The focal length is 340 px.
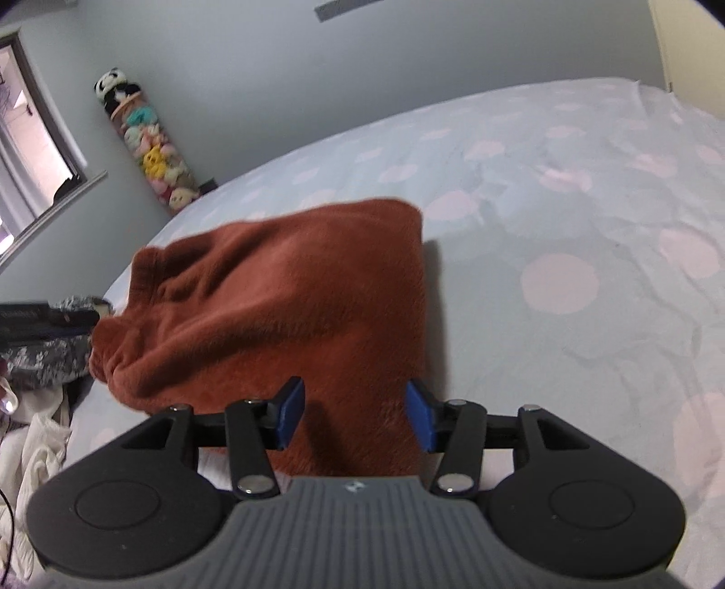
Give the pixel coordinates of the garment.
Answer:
(281, 308)

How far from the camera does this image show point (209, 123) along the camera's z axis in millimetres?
1694

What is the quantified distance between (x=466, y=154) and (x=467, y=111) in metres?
0.271

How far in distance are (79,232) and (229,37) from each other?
1357 millimetres

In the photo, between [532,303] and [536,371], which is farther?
[532,303]

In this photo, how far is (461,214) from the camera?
0.953 feet

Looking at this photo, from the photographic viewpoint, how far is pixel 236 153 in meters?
1.810

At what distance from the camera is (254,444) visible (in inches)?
2.85

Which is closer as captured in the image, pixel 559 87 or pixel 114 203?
pixel 559 87

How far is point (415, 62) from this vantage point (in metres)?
1.313

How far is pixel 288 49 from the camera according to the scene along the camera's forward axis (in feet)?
4.444

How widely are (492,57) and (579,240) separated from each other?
158.2 cm

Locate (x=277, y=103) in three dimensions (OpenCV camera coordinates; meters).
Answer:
(-0.463, -1.108, 1.572)

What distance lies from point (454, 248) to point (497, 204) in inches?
2.60

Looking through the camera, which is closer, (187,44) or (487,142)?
(487,142)

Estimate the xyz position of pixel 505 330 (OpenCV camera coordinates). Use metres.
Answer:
(0.085, 0.014, 0.190)

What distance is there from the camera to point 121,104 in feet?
4.764

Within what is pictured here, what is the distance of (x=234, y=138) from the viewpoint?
1748mm
